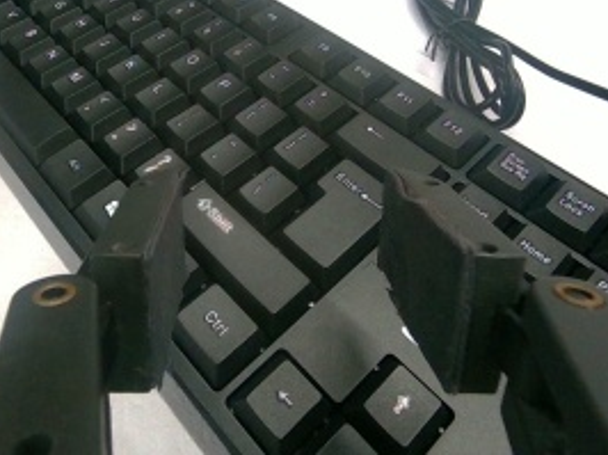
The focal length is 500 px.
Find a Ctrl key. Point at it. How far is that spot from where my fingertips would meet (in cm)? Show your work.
Where the fingertips would meet: at (278, 208), depth ≈ 11.2 cm
Ctrl key: at (218, 334), depth ≈ 12.4 cm
Forward = object depth − fingertip depth = 12.4 − 11.2 = 1.2 cm
Right of the fingertips ≈ -1.4 cm
Down from the fingertips ≈ 3.2 cm
Total distance = √(forward² + right² + down²) = √(1.2² + (-1.4)² + 3.2²) = 3.7 cm
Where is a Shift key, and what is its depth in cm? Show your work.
Location: (266, 282)
Opposite edges: (218, 279), (262, 235)
Size in the image = √((262 − 218)² + (279 − 235)²) = 62 px
Actual size ≈ 1.7 cm
Distance from the camera = focal length × actual size / size in the image = 500 × 1.7 / 62 = 13.7 cm
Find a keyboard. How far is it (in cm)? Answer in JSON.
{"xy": [131, 67], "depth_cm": 18.7}
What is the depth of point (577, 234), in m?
0.136
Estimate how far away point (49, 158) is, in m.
0.163
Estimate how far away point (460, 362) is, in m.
0.073
